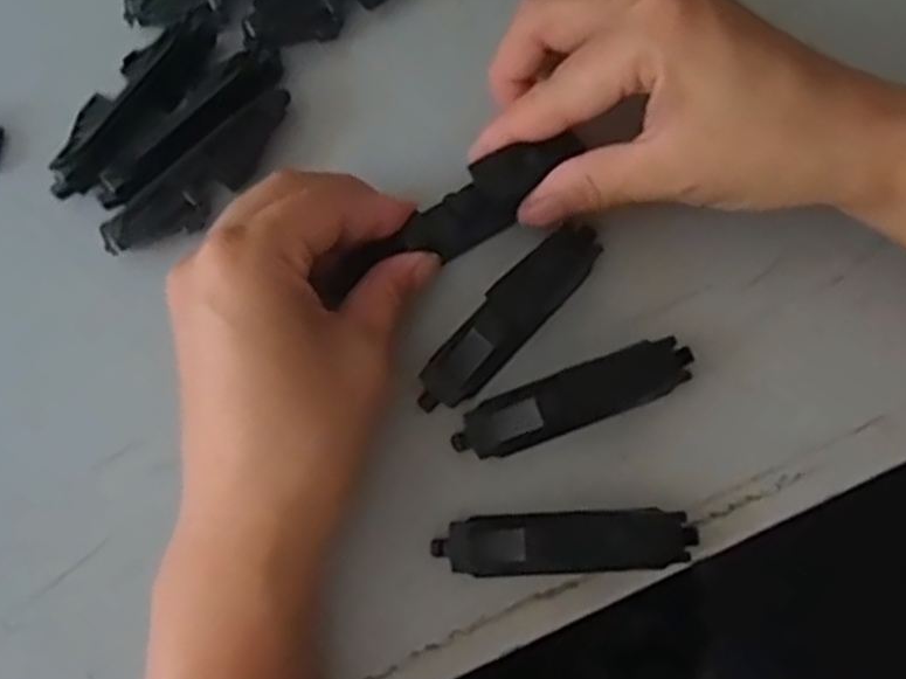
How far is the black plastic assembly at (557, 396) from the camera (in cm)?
30.4
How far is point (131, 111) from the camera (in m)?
0.322
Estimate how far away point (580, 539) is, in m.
0.291
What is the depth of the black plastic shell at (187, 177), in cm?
32.4
